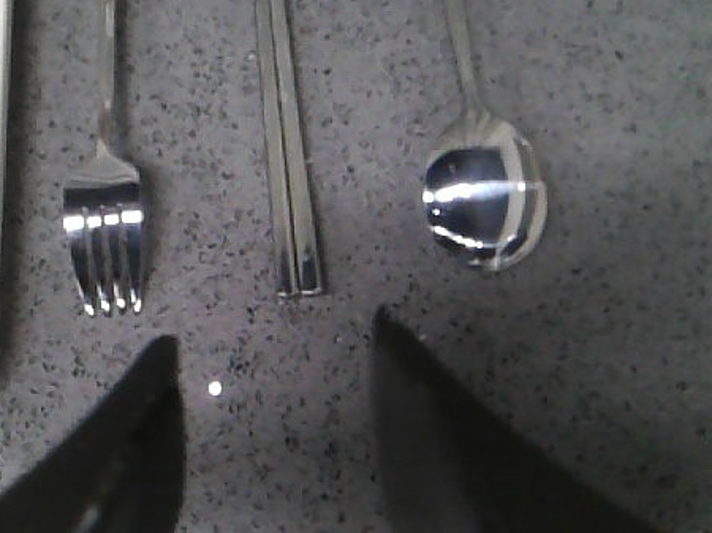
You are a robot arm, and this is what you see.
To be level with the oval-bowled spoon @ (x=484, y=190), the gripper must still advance 12.7 cm.
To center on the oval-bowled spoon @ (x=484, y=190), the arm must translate right.
